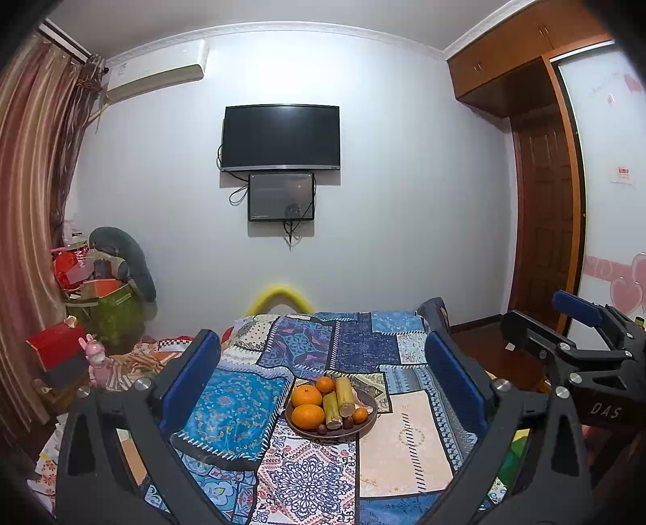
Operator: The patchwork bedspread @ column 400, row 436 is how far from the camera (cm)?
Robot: ~38.1cm.
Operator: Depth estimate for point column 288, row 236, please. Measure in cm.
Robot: ~153.9cm.
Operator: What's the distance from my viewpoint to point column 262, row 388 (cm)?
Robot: ~51.7cm.
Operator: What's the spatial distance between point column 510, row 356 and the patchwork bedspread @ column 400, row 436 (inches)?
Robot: ~68.4in.
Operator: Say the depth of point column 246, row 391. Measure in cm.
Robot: ~48.3cm.
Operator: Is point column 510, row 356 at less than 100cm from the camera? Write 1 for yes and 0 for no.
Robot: 0
